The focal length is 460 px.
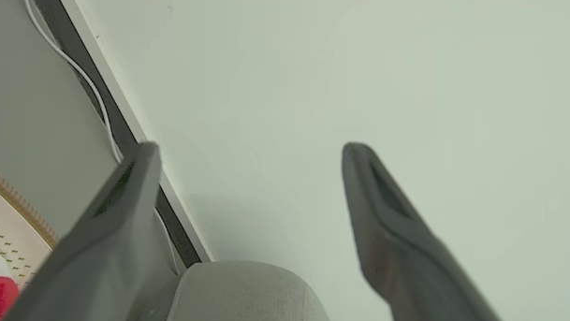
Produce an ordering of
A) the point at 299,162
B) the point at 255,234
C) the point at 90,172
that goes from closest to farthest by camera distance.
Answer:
the point at 90,172 < the point at 299,162 < the point at 255,234

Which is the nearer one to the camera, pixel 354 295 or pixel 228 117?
pixel 228 117

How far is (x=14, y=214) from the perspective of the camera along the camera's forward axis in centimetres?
39.4

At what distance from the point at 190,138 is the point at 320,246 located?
1.098 feet

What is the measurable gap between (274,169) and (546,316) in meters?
0.613

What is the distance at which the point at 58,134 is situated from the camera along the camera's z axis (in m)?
0.622

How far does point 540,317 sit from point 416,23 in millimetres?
674

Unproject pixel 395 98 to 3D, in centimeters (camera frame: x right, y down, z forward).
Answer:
(15.9, -9.1, 68.2)

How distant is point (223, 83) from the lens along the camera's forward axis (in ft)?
2.251

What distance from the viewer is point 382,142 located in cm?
73.2

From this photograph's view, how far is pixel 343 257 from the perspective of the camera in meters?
0.911

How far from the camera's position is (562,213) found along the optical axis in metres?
0.778

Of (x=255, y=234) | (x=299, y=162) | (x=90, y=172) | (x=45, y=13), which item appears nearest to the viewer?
(x=45, y=13)

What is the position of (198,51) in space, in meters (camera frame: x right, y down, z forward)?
(-0.126, -0.159, 0.653)

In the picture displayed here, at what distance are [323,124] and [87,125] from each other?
1.215 ft

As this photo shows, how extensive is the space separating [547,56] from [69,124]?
666 mm

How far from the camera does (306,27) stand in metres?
0.621

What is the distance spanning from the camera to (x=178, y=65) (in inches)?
26.34

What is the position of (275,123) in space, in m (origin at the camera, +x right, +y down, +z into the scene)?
(-0.016, -0.060, 0.725)

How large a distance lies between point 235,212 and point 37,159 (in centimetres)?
37.9

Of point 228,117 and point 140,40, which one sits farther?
point 228,117

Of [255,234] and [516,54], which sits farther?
[255,234]

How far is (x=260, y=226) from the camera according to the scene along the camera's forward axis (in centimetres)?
87.9
